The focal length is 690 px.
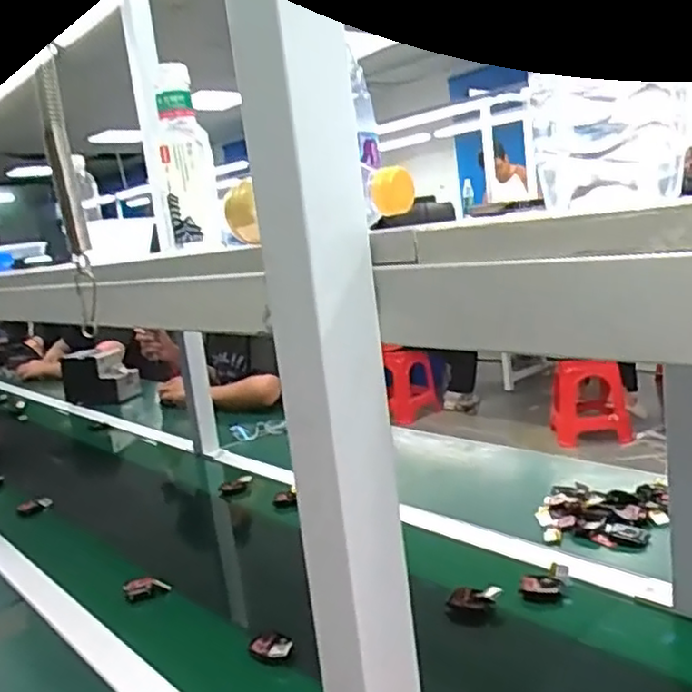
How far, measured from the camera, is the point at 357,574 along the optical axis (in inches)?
13.83

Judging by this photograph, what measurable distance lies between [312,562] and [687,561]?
468 mm

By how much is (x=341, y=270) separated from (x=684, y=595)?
1.824ft

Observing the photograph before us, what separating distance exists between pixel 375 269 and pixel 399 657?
0.211 metres

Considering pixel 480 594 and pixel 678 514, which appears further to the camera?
pixel 480 594

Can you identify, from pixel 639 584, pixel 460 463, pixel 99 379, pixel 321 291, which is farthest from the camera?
pixel 99 379

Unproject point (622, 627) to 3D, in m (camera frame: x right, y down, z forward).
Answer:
(0.278, 0.282, 0.690)

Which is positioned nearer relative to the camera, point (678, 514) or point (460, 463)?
point (678, 514)

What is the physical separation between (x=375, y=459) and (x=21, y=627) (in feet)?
2.177

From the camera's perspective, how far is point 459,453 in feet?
3.889

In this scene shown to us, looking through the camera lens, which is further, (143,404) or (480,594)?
(143,404)

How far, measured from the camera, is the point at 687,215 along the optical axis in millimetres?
236

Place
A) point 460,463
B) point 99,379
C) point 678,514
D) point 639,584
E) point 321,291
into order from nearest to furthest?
point 321,291 → point 678,514 → point 639,584 → point 460,463 → point 99,379

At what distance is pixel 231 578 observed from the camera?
4.490 ft

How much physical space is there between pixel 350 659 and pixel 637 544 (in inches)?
23.18

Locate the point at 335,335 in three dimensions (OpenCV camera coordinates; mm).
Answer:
(-5, -5, 333)

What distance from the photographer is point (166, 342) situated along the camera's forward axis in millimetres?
1842

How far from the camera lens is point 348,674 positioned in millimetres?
367

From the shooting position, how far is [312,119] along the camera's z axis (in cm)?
31.9

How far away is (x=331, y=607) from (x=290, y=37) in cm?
28.4

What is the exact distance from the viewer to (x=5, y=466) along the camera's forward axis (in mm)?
2478

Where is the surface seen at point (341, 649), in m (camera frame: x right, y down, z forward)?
(-0.003, 0.162, 0.367)

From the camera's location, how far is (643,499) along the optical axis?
91.4 centimetres
